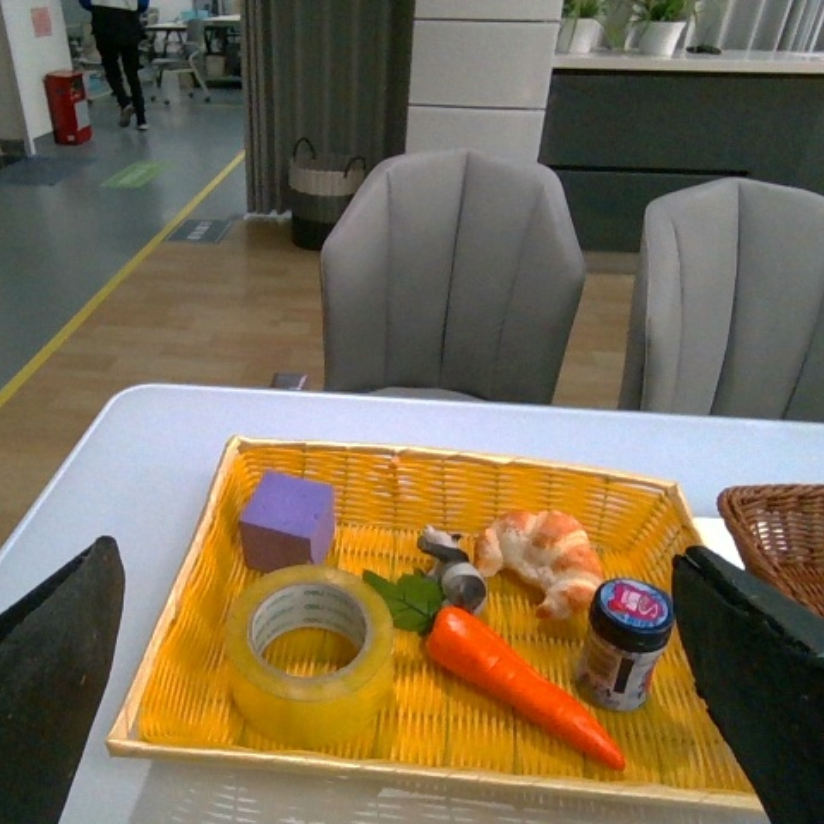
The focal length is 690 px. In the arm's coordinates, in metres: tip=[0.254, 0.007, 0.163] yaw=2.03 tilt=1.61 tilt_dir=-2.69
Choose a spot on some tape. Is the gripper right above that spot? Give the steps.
Tape: at (316, 711)
Where the gripper would land: below the image
Gap right in the image ≈ -0.006 m
Gap up in the image ≈ 0.202 m
Image right, in the arm's axes = (cos(yaw), sin(yaw)) = (cos(2.03), sin(2.03)) = (-0.443, 0.896)
Image up, in the arm's axes = (-sin(yaw), cos(yaw)) = (-0.896, -0.443)
Move = gap right * image right + gap up * image up = -0.006 * (-0.443, 0.896) + 0.202 * (-0.896, -0.443) = (-0.178, -0.095) m
New position = tip + move = (0.254, 0.007) + (-0.178, -0.095) = (0.076, -0.088) m
Length of the move = sqrt((-0.178)^2 + (-0.095)^2) = 0.202 m
Lined up (within 0.02 m)? 0.202 >= 0.02, so no
